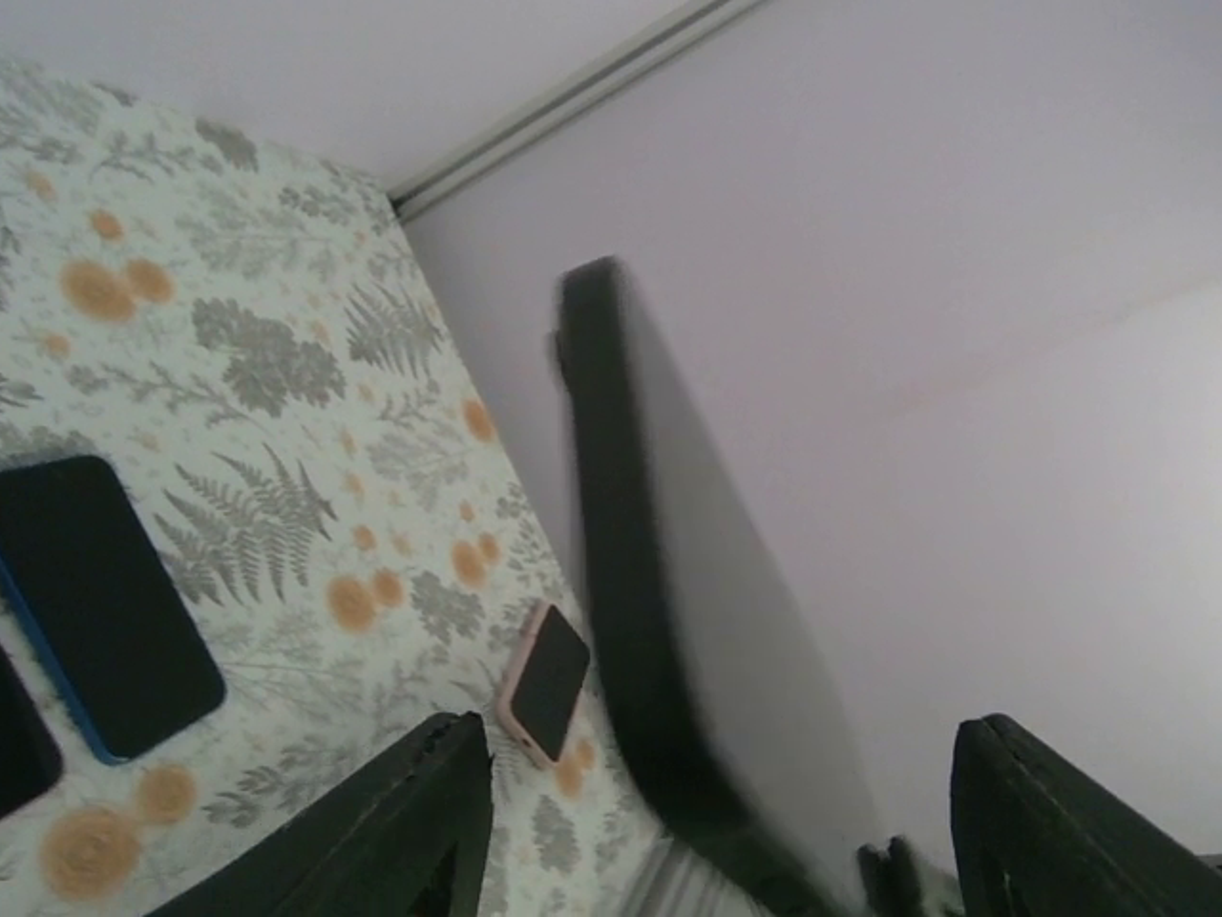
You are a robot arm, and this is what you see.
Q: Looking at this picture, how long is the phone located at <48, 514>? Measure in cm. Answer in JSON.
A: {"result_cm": 14.4}
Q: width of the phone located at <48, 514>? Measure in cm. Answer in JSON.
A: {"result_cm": 6.8}
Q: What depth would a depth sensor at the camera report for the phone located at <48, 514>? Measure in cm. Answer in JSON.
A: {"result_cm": 38.8}
